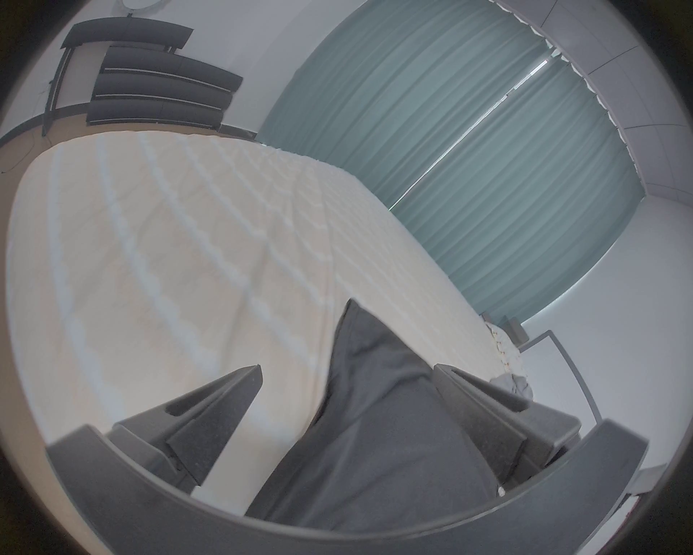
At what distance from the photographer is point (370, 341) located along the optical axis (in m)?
0.26

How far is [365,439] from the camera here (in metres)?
0.16

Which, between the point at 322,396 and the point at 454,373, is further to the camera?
the point at 322,396

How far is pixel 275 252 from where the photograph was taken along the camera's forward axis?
250 mm

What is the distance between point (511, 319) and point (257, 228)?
218.2 cm

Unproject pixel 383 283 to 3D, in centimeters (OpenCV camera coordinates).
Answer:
(8.3, 1.3, 41.5)

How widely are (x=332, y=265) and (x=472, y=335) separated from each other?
778 mm

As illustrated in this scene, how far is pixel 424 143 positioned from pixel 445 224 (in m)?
0.68

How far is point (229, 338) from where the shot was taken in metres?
0.14

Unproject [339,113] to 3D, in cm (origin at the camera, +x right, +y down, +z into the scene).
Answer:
(-6.0, -144.6, 132.1)

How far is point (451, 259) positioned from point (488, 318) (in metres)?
0.68

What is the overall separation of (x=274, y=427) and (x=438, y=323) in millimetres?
509

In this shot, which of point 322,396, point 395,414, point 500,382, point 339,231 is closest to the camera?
point 322,396

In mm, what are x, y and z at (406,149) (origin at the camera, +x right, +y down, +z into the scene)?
(484, -1028, 1283)

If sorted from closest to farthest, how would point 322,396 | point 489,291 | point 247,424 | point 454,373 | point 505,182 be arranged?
point 454,373
point 247,424
point 322,396
point 505,182
point 489,291

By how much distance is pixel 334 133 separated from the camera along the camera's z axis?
4.635ft

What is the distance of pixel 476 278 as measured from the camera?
4.776 ft

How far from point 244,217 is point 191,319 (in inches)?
6.85

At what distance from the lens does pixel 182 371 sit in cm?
10.4

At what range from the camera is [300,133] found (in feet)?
4.94

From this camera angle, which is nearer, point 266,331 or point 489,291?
point 266,331

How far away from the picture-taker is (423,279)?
67.7 cm
